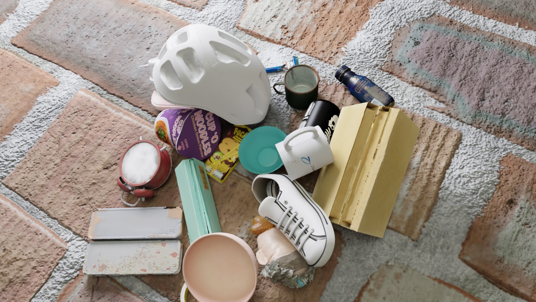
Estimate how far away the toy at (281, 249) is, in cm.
79.4
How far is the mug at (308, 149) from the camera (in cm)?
77.9
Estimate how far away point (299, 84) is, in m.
0.906
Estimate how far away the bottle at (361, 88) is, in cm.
94.3
